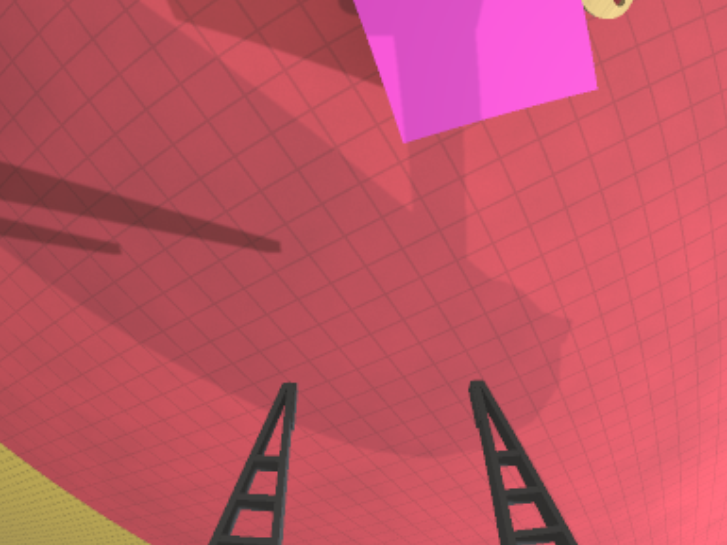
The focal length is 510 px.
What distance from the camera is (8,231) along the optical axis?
0.164m

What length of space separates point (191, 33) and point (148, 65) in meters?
0.017

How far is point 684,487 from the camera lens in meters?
0.299

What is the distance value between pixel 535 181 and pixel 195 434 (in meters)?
0.192

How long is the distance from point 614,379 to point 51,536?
2.540 m

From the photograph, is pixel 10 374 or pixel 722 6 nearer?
pixel 722 6

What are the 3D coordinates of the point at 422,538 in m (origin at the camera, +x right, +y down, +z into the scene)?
(0.040, 0.176, 0.306)

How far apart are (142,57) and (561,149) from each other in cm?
13.4

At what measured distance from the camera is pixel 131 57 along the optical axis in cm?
13.2

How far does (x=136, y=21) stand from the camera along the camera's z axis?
0.126 metres

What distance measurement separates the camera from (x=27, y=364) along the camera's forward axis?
20.7cm

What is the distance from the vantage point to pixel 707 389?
232mm

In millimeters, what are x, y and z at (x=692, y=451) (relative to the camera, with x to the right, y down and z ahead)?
(212, 116, 269)

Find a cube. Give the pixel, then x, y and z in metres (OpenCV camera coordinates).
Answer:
(471, 10), at (0.021, -0.051, 0.089)

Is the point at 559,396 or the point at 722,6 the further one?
the point at 559,396

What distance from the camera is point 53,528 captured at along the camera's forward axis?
1787 mm

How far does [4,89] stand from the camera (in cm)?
13.3
